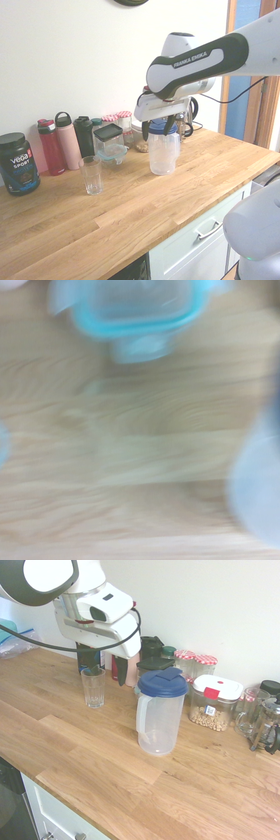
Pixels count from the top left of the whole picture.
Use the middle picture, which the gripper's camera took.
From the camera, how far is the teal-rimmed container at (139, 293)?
About 0.388 m.
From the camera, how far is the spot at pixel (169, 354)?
About 0.429 m.
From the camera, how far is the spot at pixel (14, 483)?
About 0.390 m.
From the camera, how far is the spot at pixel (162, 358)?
About 0.428 m.
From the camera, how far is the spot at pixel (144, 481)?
About 0.384 m.
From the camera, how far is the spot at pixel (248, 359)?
About 0.419 m.
